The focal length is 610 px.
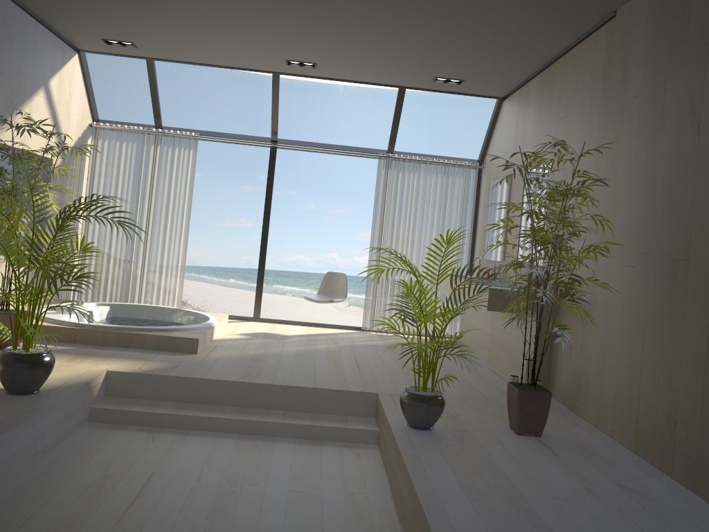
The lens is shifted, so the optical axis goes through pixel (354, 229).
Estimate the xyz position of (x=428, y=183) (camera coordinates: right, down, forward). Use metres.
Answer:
(0.87, -0.53, 7.20)

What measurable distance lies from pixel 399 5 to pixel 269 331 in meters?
3.61

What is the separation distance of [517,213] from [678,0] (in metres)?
2.68

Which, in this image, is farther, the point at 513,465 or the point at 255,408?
the point at 255,408

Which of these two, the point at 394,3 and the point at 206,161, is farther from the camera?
the point at 206,161

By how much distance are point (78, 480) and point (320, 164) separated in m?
14.9

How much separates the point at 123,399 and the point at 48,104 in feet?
10.7

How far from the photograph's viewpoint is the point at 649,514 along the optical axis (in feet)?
8.41

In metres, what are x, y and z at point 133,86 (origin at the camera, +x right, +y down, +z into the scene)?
(-5.74, -3.69, 15.90)

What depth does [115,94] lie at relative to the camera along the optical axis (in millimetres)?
15635

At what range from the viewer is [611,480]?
115 inches

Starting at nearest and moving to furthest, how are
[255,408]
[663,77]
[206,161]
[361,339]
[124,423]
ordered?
[663,77] → [124,423] → [255,408] → [361,339] → [206,161]

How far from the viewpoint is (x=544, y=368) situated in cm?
469

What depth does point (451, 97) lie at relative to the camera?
1733cm

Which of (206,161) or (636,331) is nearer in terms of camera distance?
(636,331)

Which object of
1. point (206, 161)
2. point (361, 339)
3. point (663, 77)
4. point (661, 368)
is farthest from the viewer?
point (206, 161)

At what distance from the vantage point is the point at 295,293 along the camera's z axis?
17.4 m

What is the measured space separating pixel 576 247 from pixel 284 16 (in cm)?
287

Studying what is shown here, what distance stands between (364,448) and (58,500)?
1781 millimetres

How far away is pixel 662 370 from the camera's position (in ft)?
10.6

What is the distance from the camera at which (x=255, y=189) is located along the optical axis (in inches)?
680

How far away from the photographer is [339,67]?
6.15 m

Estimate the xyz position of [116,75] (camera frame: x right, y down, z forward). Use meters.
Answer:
(-6.07, -3.93, 15.63)
